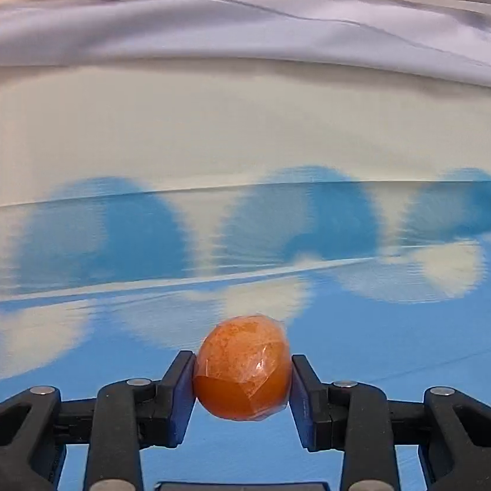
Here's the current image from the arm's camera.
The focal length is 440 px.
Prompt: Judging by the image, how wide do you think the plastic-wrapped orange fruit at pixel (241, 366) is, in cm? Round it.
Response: 3 cm

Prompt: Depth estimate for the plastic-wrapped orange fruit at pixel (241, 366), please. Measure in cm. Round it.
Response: 12 cm

